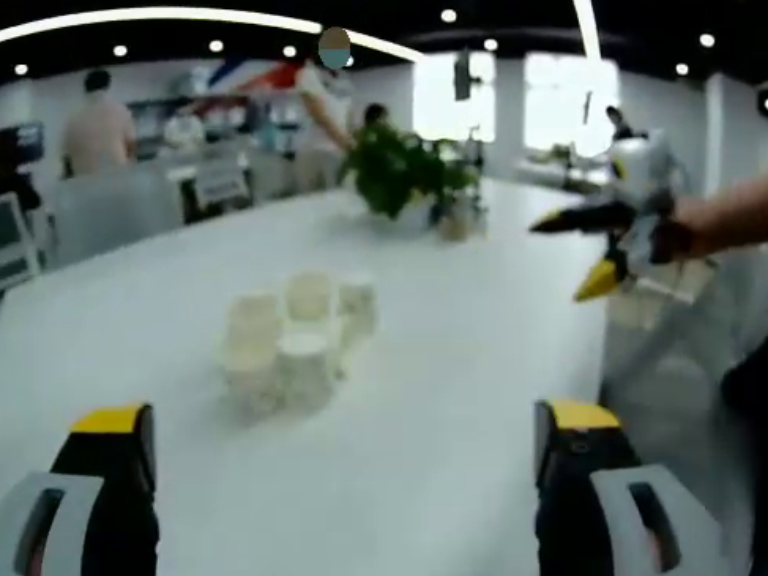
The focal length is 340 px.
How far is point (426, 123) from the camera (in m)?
5.252
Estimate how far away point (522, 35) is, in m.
3.295
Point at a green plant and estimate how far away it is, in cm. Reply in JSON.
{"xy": [398, 168], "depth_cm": 79.3}
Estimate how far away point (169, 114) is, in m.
4.208
